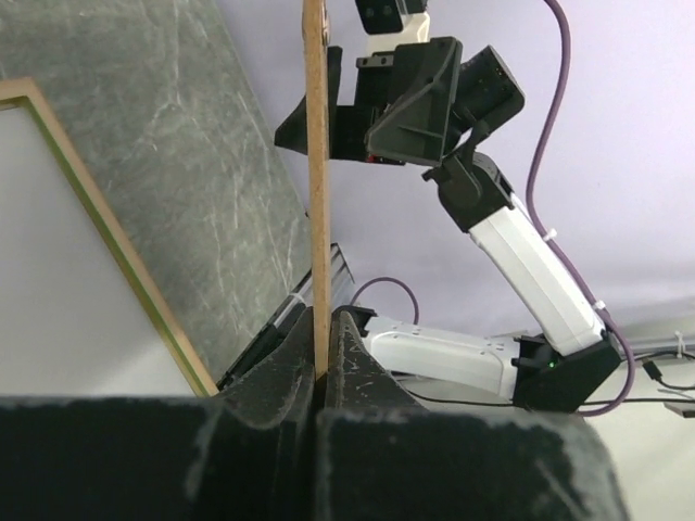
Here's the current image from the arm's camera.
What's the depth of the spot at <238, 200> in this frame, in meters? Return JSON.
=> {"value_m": 0.685}
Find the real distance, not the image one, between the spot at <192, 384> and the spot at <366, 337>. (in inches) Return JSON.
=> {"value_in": 8.5}
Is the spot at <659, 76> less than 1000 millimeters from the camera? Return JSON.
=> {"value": true}
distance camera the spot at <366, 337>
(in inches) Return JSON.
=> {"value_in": 23.6}
